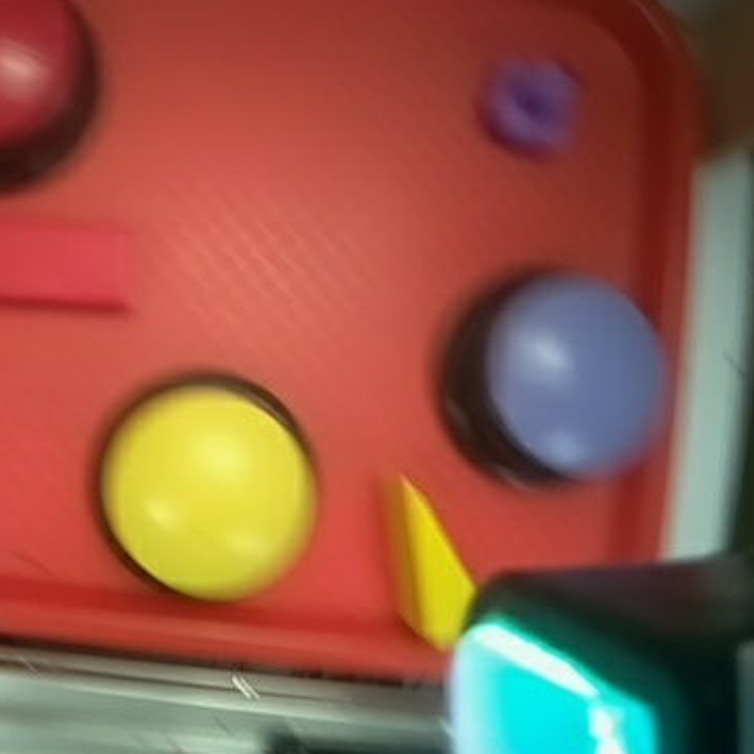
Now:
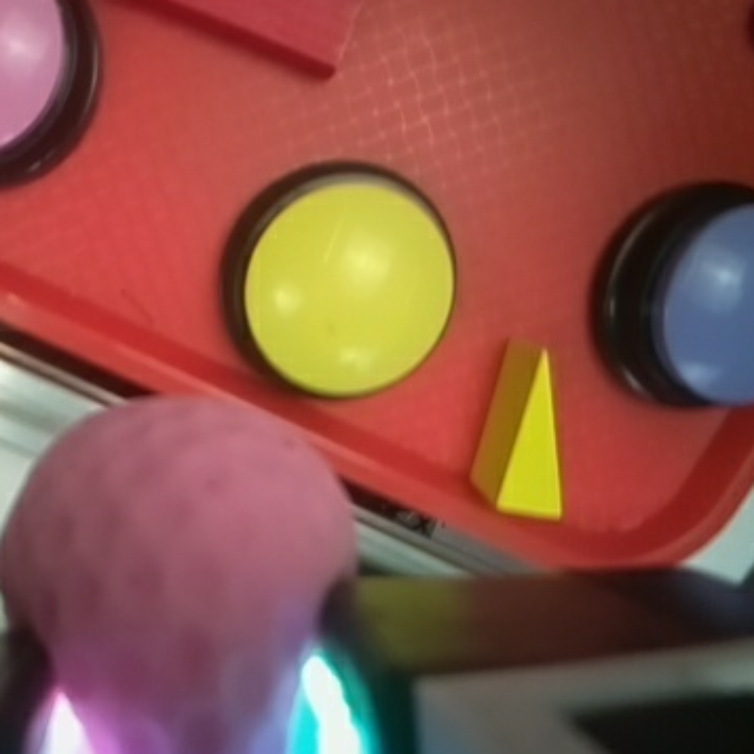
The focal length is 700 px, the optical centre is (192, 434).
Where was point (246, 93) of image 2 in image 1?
[65, 345]
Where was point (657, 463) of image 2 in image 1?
[573, 536]
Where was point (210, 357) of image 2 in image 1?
[118, 589]
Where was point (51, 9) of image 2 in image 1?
out of view
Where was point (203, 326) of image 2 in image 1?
[99, 562]
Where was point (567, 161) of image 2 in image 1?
[368, 305]
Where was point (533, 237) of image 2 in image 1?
[365, 379]
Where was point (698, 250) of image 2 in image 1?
[510, 341]
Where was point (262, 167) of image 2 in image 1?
[101, 401]
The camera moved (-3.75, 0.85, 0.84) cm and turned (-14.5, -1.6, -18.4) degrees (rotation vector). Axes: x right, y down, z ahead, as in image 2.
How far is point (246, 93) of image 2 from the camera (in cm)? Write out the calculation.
Match in image 1: (65, 345)
Lens distortion: small
Corrected for the turn = (65, 345) rotated by (14.5, 1.6, 18.4) degrees = (143, 122)
Shift in x = 143 - 246 = -103 px
Pixels from centre = 143 - 192 = -49 px
Depth = (focal length × move right - pixels from centre × move ahead) / shift = (700 × (-3.75) - (-49) × 0.84) / (-103) = (-2625 - (-41.16)) / (-103) = -2583.84 / (-103) = 25.1 cm
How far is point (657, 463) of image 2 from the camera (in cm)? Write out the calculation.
Match in image 1: (573, 536)
Lens distortion: too large to triangulate
Estimated depth ≈ 28.5 cm
